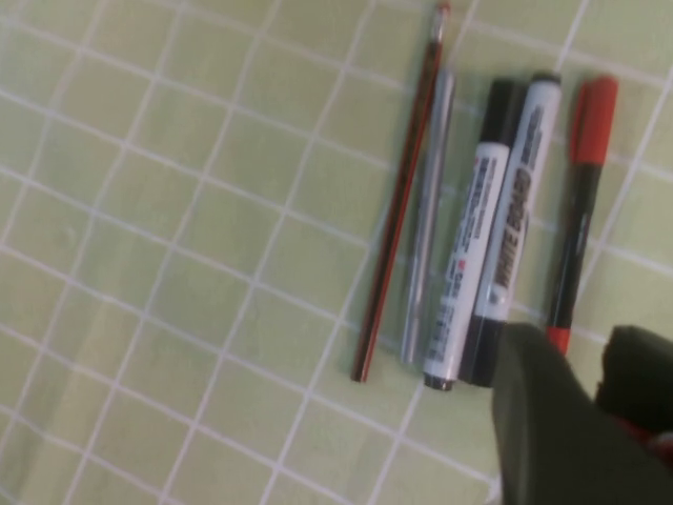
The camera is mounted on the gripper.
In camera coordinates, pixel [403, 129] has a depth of 30.8cm.
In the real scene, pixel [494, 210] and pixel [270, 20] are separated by 15.1cm, point to point.
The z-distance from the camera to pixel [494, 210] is 28.3cm.
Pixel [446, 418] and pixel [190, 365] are 12.8cm apart.
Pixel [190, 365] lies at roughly 32.2cm from the camera.
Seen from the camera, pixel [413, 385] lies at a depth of 29.8cm.
